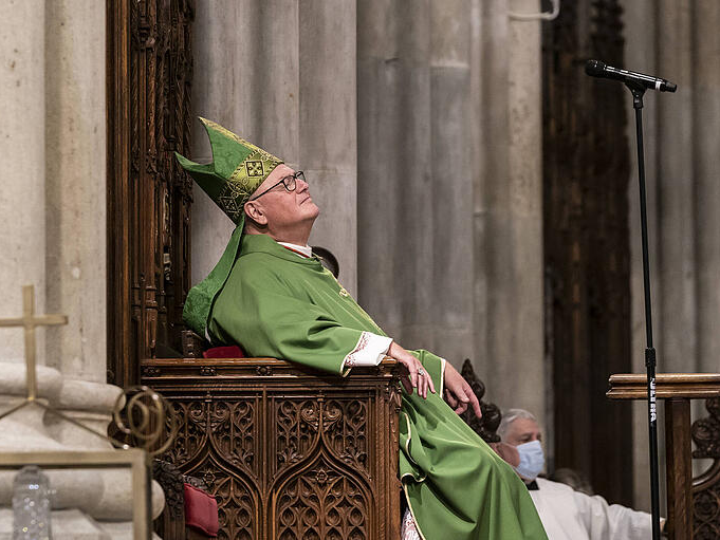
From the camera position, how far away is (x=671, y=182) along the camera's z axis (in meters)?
20.7

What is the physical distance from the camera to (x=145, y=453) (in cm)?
619

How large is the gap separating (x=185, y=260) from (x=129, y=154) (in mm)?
2531

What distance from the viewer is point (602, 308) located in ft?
68.1

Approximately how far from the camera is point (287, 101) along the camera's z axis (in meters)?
14.8

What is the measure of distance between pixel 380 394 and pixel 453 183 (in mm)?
7520

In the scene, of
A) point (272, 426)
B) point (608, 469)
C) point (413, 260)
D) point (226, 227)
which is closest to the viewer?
point (272, 426)

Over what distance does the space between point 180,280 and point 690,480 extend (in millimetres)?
2899

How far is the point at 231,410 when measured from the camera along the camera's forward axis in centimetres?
1008

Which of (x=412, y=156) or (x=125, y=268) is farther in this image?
(x=412, y=156)

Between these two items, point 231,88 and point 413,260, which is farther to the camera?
point 413,260

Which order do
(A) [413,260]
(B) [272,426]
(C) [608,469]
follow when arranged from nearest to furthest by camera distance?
(B) [272,426] → (A) [413,260] → (C) [608,469]

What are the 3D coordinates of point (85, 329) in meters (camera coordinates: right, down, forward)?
(-0.73, 0.16, 8.66)

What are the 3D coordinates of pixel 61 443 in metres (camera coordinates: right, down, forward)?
(-0.75, 0.43, 8.15)

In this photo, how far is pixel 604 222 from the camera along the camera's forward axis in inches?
820

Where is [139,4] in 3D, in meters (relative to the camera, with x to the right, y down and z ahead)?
(-0.77, -0.93, 11.34)

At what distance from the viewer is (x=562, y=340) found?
20478mm

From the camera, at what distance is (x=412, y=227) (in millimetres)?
17264

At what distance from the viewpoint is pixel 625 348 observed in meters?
20.7

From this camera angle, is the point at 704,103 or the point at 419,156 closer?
the point at 419,156

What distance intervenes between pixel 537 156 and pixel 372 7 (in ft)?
7.68

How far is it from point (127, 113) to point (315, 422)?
51.5 inches

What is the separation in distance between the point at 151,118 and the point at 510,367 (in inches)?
284
